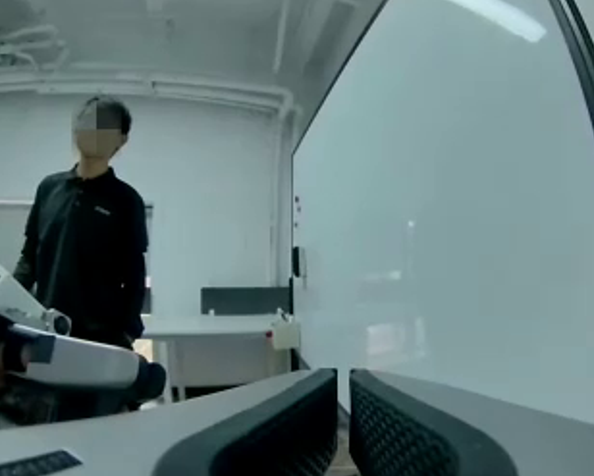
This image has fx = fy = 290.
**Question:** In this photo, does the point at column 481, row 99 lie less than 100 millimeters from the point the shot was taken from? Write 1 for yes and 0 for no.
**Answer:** 0

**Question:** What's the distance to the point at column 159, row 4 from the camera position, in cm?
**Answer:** 236.1

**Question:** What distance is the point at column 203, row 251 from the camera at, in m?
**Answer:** 2.814

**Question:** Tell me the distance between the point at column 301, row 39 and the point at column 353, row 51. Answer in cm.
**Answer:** 259.8

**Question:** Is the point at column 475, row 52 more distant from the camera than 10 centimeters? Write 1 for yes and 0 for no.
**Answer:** 1

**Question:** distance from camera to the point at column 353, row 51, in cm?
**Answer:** 65.1

